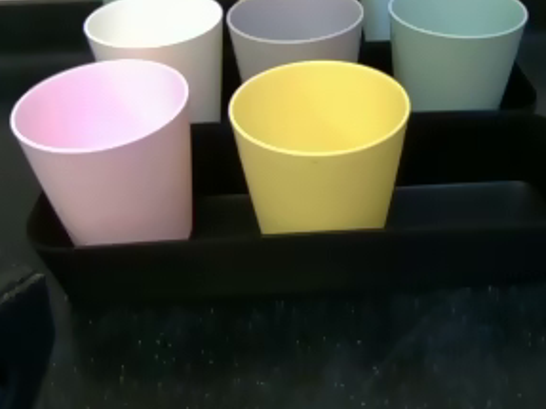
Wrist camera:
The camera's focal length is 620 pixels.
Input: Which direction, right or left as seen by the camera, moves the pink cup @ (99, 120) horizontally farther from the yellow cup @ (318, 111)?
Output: left
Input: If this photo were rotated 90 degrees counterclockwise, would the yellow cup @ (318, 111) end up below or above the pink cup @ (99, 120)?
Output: above
